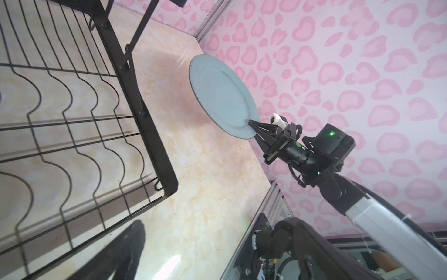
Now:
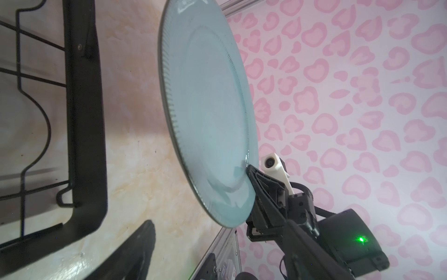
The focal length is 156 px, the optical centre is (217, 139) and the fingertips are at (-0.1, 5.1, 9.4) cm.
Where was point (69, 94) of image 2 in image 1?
[143, 136]
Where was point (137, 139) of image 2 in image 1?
[180, 148]
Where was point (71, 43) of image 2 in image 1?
[135, 112]
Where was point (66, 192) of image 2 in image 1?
[157, 183]
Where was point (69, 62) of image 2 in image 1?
[137, 121]
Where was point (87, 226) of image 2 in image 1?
[170, 192]
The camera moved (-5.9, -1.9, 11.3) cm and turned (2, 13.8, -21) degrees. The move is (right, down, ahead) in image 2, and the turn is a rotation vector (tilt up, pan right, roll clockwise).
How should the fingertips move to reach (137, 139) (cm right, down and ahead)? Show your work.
In image 1: (180, 148)
Lens distortion: small
Without the rotation = (180, 148) rotated by (-2, -13.8, 21) degrees = (136, 132)
Shift in y = 132 - 139 = -7 px, too small to triangulate
Depth by eye ≈ 25.4 cm
Right of the camera = (x - centre x) * depth / focal length = (137 - 217) * 25.4 / 156 = -13.0 cm
Down from the camera = (y - centre y) * depth / focal length = (139 - 139) * 25.4 / 156 = 0.0 cm
From the fingertips = (right, down, depth) - fingertips = (-13.0, 0.0, 25.4) - (-0.1, 5.1, 9.4) = (-12.9, -5.1, 16.0) cm
If I closed now, would that point be between the fingertips? no
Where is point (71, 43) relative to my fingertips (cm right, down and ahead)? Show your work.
In image 1: (135, 112)
Lens distortion: small, but non-square pixels can throw off triangulation
Depth by eye ≈ 15.5 cm
Right of the camera ≈ -14.5 cm
Down from the camera ≈ -8.9 cm
From the fingertips = (right, down, depth) - fingertips = (-14.5, -8.9, 15.5) - (-0.1, 5.1, 9.4) = (-14.4, -14.0, 6.1) cm
If I closed now, would that point be between the fingertips? no
